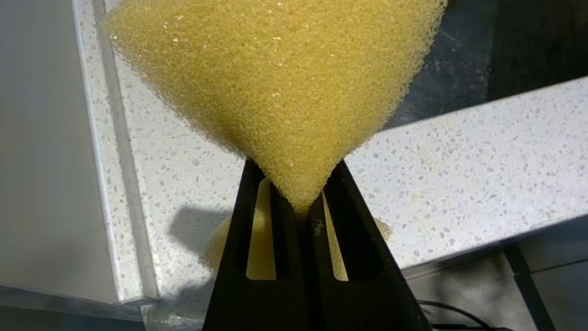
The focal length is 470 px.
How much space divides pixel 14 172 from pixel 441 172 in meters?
0.28

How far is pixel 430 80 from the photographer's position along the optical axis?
2.021ft

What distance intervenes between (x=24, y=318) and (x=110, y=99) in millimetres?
164

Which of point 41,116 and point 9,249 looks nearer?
point 9,249

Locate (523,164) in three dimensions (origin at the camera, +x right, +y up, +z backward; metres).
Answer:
(0.168, 0.001, -0.357)

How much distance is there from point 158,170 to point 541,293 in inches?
40.68

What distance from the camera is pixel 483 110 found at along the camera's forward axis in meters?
0.37

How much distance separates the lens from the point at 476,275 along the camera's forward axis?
1171mm

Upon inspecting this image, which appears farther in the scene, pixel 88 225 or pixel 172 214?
pixel 172 214

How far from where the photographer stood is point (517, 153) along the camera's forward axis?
14.19 inches

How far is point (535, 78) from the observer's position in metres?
0.64

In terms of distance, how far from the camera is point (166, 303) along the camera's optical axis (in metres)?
0.30

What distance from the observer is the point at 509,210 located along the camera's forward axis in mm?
345

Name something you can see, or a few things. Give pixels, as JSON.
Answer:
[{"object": "sponge", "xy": [289, 48]}]

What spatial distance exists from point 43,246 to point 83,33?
183 millimetres

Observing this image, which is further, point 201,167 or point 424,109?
point 424,109

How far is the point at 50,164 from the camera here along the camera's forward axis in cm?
21.2

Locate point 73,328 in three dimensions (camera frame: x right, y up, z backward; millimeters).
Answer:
(-108, -80, -221)
